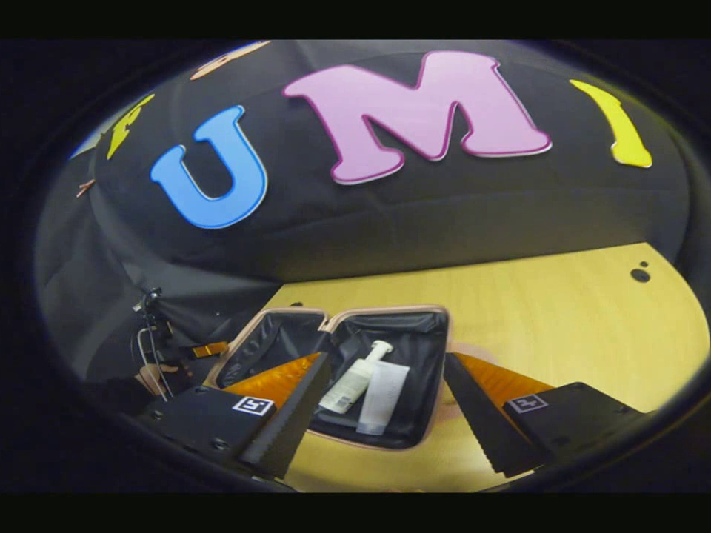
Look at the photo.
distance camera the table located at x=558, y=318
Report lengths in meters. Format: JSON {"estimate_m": 0.272}
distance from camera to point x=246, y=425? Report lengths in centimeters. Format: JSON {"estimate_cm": 5.9}
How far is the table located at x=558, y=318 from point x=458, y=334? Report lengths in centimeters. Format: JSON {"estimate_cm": 18.4}
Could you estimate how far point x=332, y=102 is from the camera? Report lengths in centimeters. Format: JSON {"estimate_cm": 28.5}
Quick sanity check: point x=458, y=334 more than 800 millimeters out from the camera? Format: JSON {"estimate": false}
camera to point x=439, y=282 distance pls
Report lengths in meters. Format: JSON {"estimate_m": 0.469}
